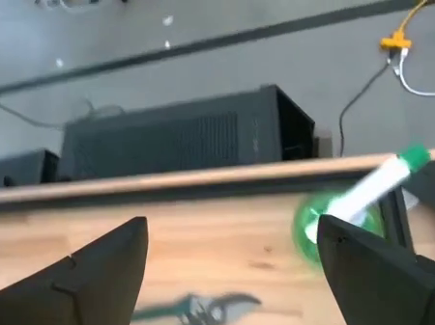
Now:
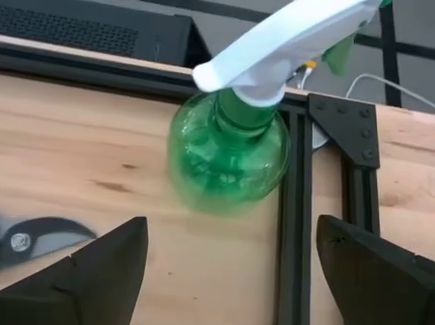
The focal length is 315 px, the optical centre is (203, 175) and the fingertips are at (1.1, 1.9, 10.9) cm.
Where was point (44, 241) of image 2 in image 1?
[231, 310]
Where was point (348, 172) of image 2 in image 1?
out of view
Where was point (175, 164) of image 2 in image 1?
[298, 242]
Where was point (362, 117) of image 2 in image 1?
out of view
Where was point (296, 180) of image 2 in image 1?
[396, 234]
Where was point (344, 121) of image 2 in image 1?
[430, 181]
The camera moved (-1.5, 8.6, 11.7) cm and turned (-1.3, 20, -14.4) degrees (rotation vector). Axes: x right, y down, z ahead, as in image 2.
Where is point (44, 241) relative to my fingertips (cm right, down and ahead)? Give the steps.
Same point in image 1: (231, 310)
Lens distortion: small
With the camera's turn undone = (231, 310) rotated by (1.3, -20, 14.4) degrees = (85, 297)
Parallax in y = 297 - 241 = 56 px
Pixels from centre = 297 - 175 = 122 px
Depth = (focal length · move down - pixels from centre · move ahead) / parallax = (315 · 8.6 - 122 · 11.7) / 56 = (2709 - 1427.4) / 56 = 1281.6 / 56 = 22.9 cm
Right of the camera ≈ -11.7 cm
Down from the camera ≈ 4.9 cm
Offset = (right, down, depth) - fingertips = (-11.7, 4.9, 22.9) - (1.1, 1.9, 10.9) = (-12.8, 3.0, 12.0) cm
Between the fingers? no
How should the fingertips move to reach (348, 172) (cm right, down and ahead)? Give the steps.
Same point in image 1: out of view, so can't triangulate
Estimated depth ≈ 25.9 cm
Right of the camera = (x - centre x) · depth / focal length = (348 - 203) · 25.9 / 315 = 11.9 cm
Down from the camera = (y - centre y) · depth / focal length = (172 - 175) · 25.9 / 315 = -0.2 cm
Offset = (right, down, depth) - fingertips = (11.9, -0.2, 25.9) - (1.1, 1.9, 10.9) = (10.8, -2.1, 15.0) cm
Between the fingers? no
